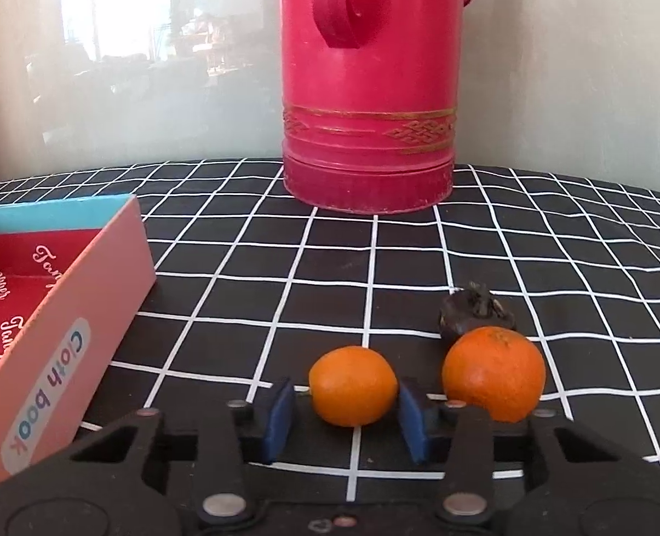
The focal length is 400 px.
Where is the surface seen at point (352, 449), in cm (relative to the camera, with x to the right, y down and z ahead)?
(0.8, 6.7, 14.0)

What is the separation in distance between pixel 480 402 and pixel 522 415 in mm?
19

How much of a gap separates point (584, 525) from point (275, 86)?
0.423 metres

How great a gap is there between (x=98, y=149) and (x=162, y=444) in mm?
480

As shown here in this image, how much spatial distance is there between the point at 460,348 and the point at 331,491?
0.070 m

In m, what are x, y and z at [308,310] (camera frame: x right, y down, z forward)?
(-0.011, 0.022, 0.207)

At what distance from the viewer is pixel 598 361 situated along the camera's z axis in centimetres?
16.7

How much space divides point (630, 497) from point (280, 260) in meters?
0.220

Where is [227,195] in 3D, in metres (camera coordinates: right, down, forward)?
(-0.086, -0.061, 0.330)

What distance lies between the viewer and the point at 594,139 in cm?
36.7

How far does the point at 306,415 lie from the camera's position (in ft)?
0.503

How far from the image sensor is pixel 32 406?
11.2 centimetres

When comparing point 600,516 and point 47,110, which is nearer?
point 600,516

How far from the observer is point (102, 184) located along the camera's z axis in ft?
1.233

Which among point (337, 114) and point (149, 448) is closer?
point (149, 448)

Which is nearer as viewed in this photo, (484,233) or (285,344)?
(285,344)

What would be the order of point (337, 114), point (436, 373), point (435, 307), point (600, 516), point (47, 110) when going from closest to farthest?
point (600, 516)
point (436, 373)
point (435, 307)
point (337, 114)
point (47, 110)

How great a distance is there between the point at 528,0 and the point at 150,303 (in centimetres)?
42.1

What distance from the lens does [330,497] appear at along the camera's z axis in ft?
0.405

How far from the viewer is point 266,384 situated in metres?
0.167

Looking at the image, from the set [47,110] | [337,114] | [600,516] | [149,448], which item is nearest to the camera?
[600,516]

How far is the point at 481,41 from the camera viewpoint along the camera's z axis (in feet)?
1.107

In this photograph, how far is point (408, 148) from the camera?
27.5 centimetres
